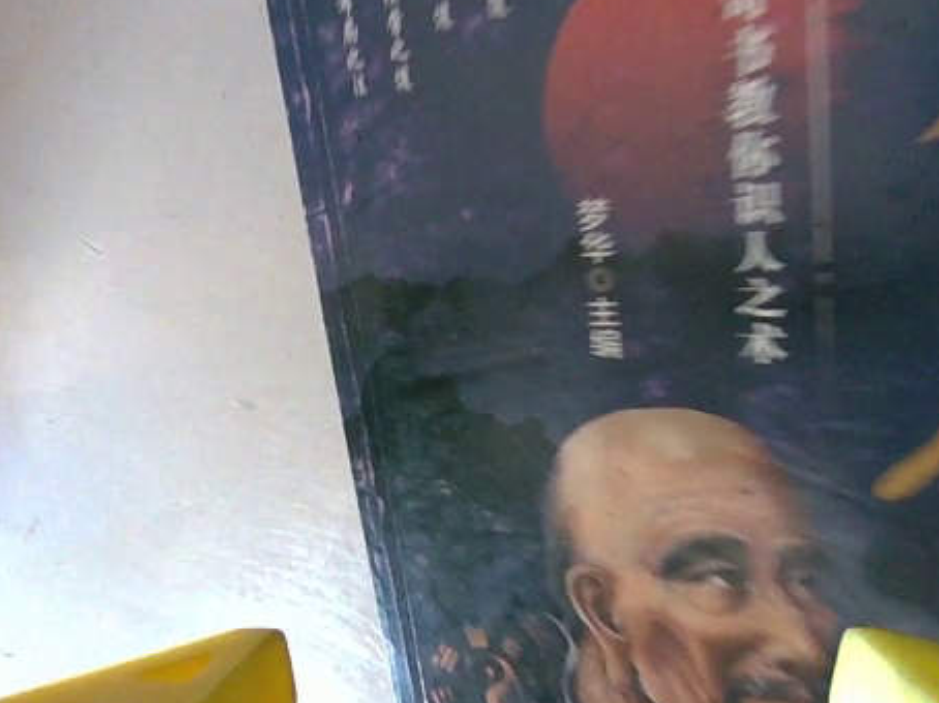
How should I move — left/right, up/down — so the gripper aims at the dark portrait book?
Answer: right by 0.9in / up by 1.8in
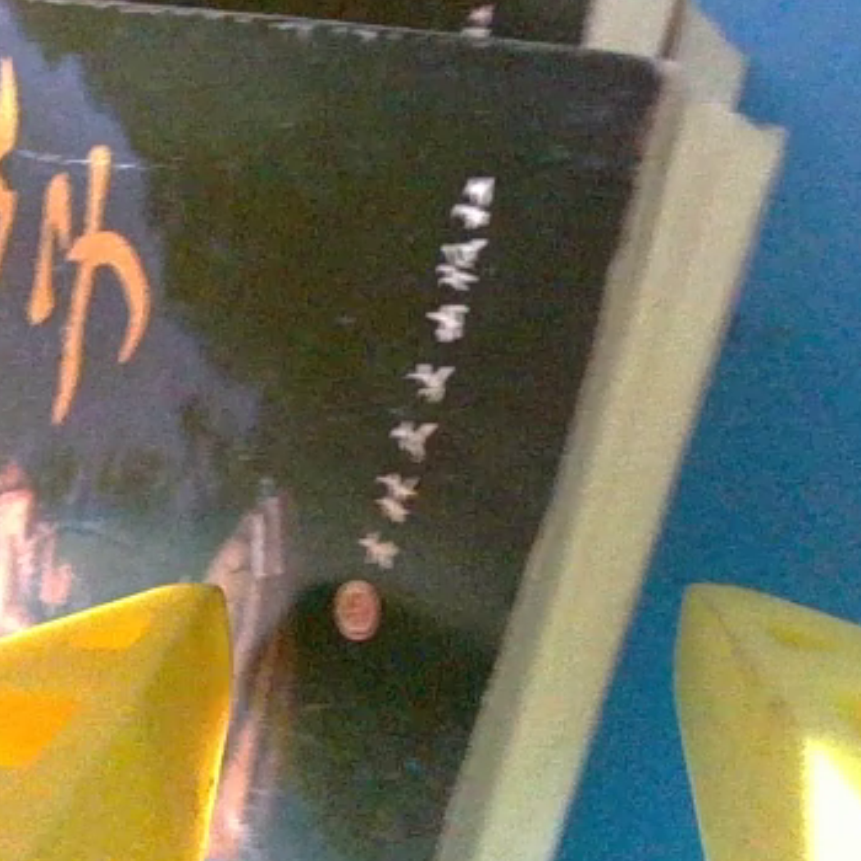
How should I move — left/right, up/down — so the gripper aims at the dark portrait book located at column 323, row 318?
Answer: left by 0.5in / up by 1.0in
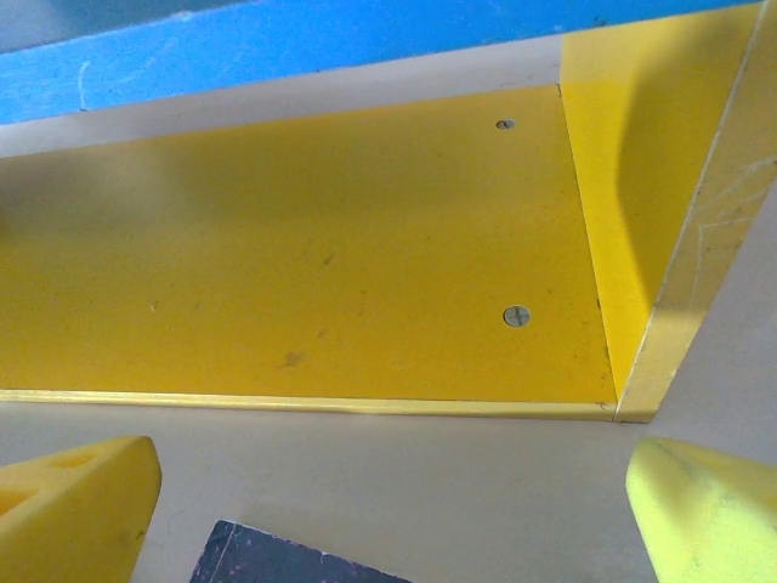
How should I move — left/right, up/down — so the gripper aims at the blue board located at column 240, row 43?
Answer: left by 0.9in / up by 2.9in
